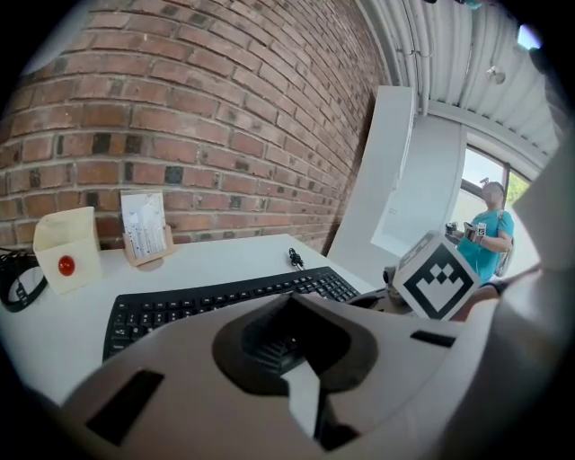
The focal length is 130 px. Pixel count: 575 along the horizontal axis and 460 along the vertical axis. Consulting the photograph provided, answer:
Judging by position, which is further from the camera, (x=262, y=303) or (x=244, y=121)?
(x=244, y=121)

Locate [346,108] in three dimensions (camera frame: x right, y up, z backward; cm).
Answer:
(32.2, 66.7, -56.0)

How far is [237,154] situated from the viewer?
13.14 inches

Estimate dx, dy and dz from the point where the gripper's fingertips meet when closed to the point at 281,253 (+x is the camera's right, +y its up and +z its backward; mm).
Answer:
(-26, -20, -298)

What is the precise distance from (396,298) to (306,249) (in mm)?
377

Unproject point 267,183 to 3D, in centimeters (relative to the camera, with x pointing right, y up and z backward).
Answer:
(-6.9, 15.7, -44.6)

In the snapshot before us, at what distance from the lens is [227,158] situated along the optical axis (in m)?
0.320

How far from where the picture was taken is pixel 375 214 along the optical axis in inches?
30.68

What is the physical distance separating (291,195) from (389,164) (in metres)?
0.690

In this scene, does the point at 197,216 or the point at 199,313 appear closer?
the point at 199,313

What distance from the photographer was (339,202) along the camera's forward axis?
937 millimetres

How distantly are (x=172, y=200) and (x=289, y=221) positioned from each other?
457 millimetres

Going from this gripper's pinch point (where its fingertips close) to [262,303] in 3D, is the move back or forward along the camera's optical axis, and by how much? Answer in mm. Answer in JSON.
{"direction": "back", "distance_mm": 18}

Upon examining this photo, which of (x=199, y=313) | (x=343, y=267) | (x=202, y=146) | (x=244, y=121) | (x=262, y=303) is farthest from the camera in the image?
(x=343, y=267)

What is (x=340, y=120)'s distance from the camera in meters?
0.570

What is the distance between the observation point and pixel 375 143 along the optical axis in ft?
2.364

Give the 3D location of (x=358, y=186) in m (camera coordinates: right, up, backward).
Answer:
(0.476, 0.293, -0.834)

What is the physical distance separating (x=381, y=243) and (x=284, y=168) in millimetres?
855

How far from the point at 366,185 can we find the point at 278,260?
2.597 ft

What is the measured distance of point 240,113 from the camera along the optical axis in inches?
11.07

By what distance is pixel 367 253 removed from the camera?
83.1 centimetres

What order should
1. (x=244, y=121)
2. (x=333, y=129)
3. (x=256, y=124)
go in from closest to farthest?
(x=244, y=121) → (x=256, y=124) → (x=333, y=129)

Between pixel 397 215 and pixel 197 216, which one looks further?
pixel 397 215

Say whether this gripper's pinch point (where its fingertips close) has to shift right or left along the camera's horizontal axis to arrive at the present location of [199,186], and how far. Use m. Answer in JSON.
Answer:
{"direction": "left", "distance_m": 0.230}

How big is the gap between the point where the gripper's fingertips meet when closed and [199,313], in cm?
13.9

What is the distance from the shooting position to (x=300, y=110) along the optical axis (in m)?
0.394

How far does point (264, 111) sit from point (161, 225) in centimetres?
40.4
